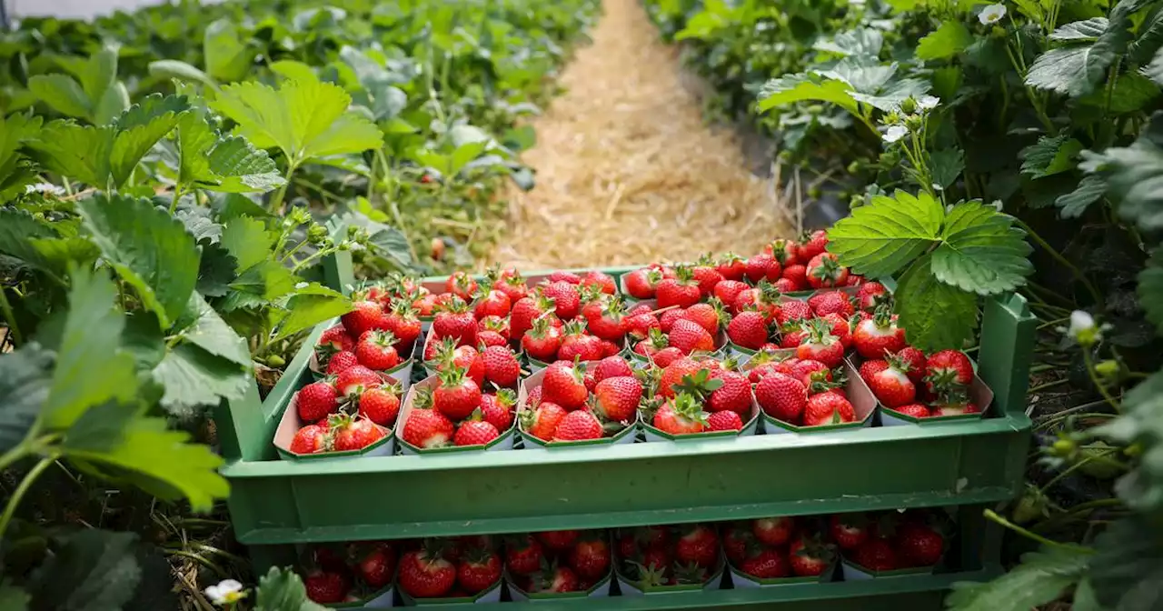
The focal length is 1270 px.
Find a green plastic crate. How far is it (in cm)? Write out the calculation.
Position in the image: (652, 481)
Endpoints: (233, 498), (1018, 469)
Apparent size = √((1018 − 233)² + (498 − 469)²) = 786 px
Physical size ≈ 58.7 cm
Distance from the camera = focal length × physical size / apparent size = 1270 × 58.7 / 786 = 94.8 cm
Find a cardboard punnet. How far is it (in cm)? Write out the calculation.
Position in the image: (557, 445)
Endpoints: (516, 404), (632, 443)
Apparent size = √((632 − 516)² + (443 − 404)²) = 122 px
Physical size ≈ 9.4 cm
Distance from the camera = focal length × physical size / apparent size = 1270 × 9.4 / 122 = 97.9 cm
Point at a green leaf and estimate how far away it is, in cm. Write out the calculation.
Position in the image: (298, 119)
Endpoints: (214, 100), (382, 137)
Apparent size = √((382 − 214)² + (137 − 100)²) = 172 px
Physical size ≈ 15.6 cm
Distance from the camera = focal length × physical size / apparent size = 1270 × 15.6 / 172 = 115.2 cm
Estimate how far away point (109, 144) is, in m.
0.94
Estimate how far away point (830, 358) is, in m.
1.03
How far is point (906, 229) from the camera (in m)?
1.01
